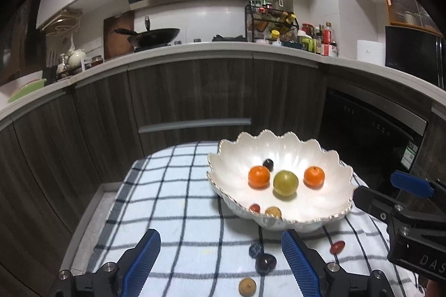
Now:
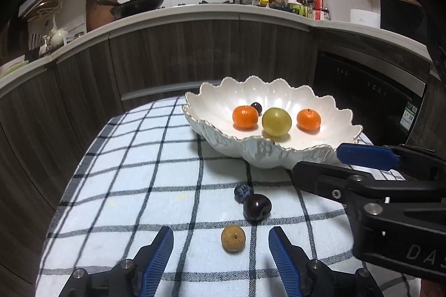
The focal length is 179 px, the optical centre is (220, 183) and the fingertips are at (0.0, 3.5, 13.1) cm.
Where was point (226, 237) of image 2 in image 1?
[242, 286]
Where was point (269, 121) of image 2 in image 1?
[279, 184]
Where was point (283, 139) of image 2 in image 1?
[290, 198]
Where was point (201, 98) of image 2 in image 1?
[221, 157]
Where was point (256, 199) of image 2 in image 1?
[265, 258]
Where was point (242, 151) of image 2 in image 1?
[257, 221]
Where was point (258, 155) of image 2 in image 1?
[269, 223]
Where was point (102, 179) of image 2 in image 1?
[135, 228]
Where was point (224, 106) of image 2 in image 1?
[241, 163]
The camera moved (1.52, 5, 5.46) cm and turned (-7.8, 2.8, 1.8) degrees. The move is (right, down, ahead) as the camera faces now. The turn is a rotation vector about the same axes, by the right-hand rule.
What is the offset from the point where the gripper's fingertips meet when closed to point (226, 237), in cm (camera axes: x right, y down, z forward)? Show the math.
Same point in image 1: (242, 286)
Lens distortion: too large to triangulate
Depth by eye ≈ 14.3 cm
Right of the camera ≈ 0.5 cm
Down from the camera ≈ 4.5 cm
Offset = (right, down, depth) - fingertips = (0.5, 4.5, 14.3) - (0.0, 3.5, 13.1) = (0.5, 1.0, 1.2) cm
Would the fingertips close on that exact spot? maybe
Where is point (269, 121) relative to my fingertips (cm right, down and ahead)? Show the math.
Same point in image 1: (279, 184)
Lens distortion: too large to triangulate
Depth by eye ≈ 24.8 cm
Right of the camera ≈ 7.3 cm
Down from the camera ≈ -9.3 cm
Offset = (right, down, depth) - fingertips = (7.3, -9.3, 24.8) - (0.0, 3.5, 13.1) = (7.3, -12.8, 11.7) cm
Would the fingertips close on that exact spot? no
